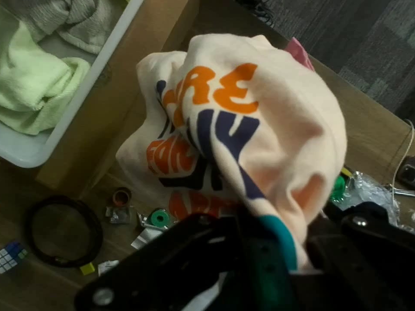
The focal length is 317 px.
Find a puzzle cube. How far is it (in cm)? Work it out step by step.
Location: (8, 257)
Edge pixels: (2, 248), (14, 266)
Span in the image = sqrt((14 - 2)^2 + (266 - 248)^2) = 22 px
Actual span ≈ 5.9 cm
Distance = focal length * actual span / span in the image = 317 * 5.9 / 22 = 85.0 cm
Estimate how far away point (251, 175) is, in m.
0.122
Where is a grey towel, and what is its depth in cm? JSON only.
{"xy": [89, 26], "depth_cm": 51.1}
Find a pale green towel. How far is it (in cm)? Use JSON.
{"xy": [21, 82], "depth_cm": 48.5}
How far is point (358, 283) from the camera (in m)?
0.081
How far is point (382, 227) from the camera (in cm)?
11.6
